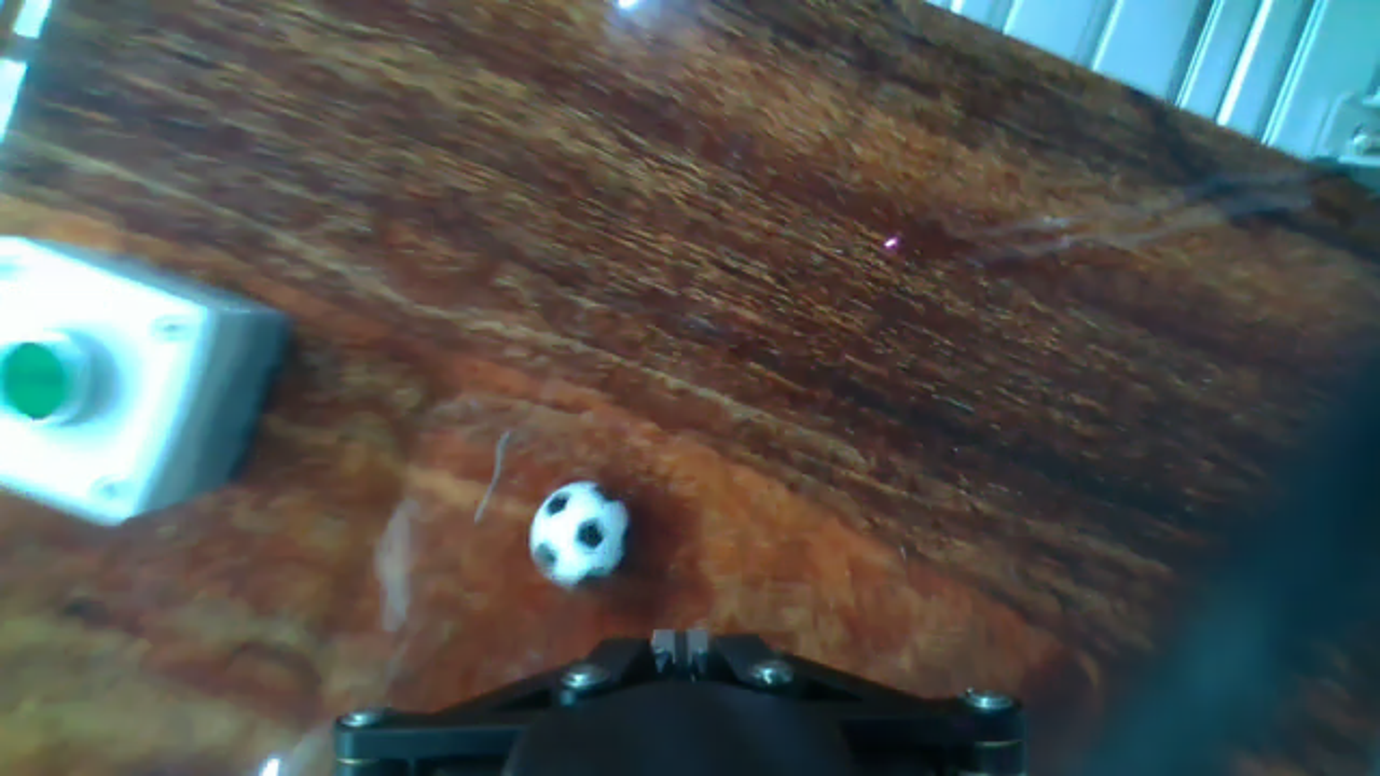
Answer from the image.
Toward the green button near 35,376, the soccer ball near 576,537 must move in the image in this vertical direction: up.
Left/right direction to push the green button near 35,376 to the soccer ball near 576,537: right.
